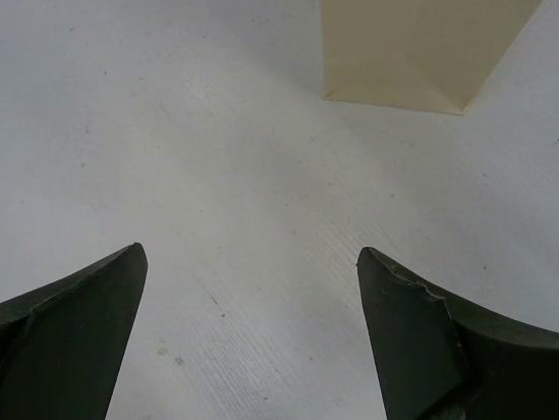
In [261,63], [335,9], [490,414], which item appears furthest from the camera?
[261,63]

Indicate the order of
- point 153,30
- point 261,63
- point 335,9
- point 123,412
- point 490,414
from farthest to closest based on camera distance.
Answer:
point 153,30 > point 261,63 > point 123,412 > point 335,9 > point 490,414

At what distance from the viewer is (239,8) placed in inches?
14.28

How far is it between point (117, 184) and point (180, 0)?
185 mm

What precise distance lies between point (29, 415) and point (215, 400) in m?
0.236

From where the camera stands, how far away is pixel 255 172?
0.326 meters

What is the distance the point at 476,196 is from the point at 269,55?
205 millimetres

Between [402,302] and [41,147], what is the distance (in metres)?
0.369

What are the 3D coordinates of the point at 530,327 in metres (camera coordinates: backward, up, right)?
(-0.080, -0.023, 0.050)

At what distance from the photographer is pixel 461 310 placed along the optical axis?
88 millimetres

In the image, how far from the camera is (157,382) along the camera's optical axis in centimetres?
29.9

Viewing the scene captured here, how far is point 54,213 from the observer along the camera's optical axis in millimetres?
343

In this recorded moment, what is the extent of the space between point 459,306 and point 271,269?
0.222 meters

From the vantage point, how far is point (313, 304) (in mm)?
296

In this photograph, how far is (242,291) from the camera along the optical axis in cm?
30.6

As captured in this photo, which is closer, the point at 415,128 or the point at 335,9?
the point at 335,9

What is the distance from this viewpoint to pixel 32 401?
0.253ft

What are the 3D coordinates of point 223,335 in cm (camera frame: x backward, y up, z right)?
(-30.0, -9.5, -4.3)

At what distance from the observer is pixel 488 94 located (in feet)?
1.032

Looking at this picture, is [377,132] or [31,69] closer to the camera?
[377,132]

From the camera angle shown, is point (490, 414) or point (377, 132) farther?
point (377, 132)

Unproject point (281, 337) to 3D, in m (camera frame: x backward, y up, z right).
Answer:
(-0.294, -0.094, 0.001)

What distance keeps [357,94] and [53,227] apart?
28.0 cm
